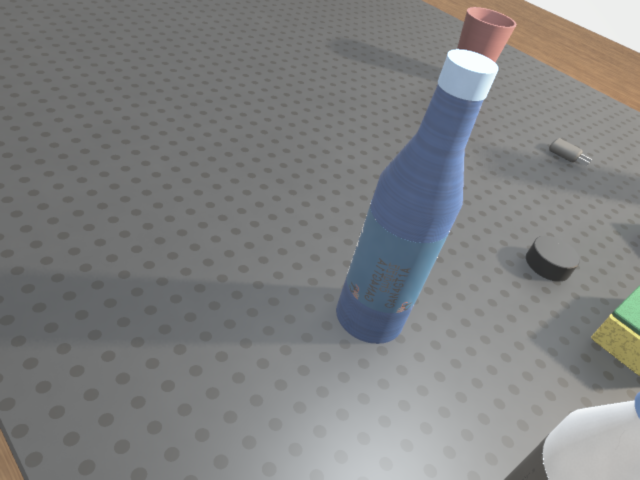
far object the charger at column 569, row 152 vs the bottle at column 414, row 206 ... charger
proximity winner the cylinder at column 552, row 258 vs the point at column 323, row 439 ... point at column 323, row 439
depth reading for the point at column 238, row 312 (centimeters) ... 42
distance camera to the point at column 452, row 187 (centimeters) ... 33
